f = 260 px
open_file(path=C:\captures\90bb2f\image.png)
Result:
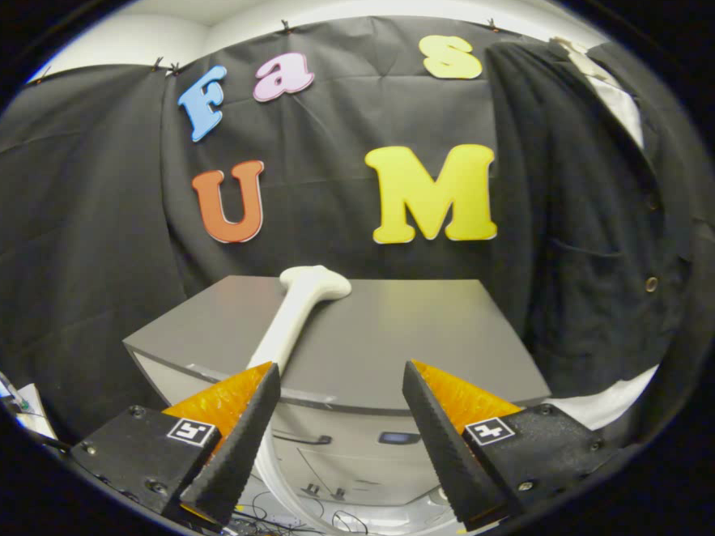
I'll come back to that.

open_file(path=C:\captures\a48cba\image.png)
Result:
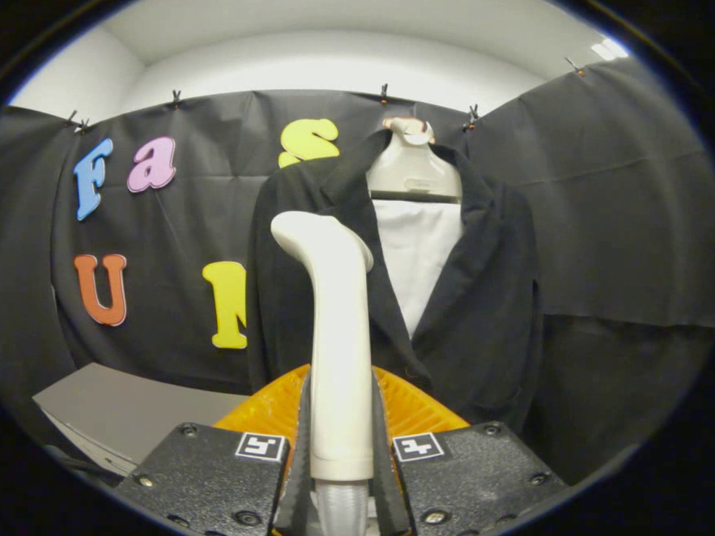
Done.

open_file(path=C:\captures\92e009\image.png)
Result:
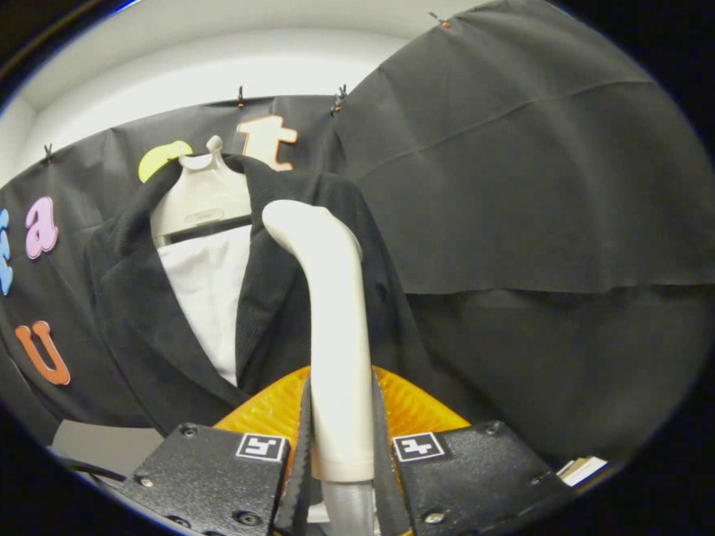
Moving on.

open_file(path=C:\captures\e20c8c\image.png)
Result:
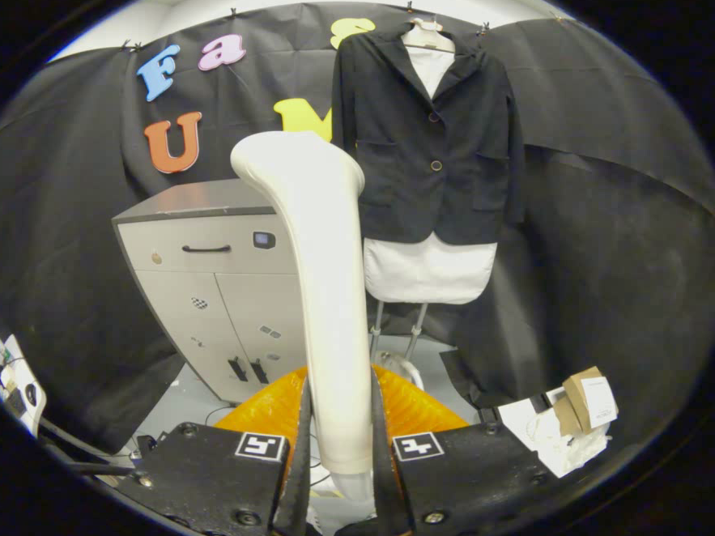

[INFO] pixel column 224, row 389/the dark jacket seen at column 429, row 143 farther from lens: pixel column 224, row 389
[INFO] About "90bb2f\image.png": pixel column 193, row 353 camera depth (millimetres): 252
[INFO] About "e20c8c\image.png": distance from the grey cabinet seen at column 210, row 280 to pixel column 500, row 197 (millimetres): 699
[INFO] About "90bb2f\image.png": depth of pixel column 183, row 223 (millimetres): 727
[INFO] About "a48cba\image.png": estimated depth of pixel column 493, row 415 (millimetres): 292
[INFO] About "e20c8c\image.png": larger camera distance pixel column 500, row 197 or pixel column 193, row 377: pixel column 193, row 377
